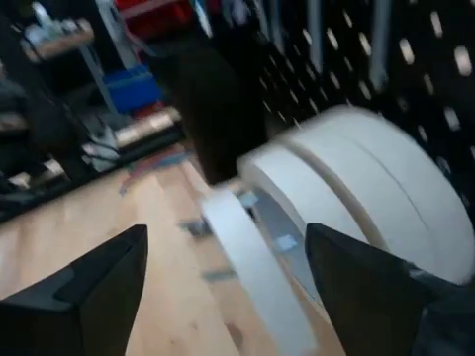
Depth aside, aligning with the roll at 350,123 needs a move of 0.068 m right and 0.026 m up.
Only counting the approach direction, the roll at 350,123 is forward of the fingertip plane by 0.068 m.
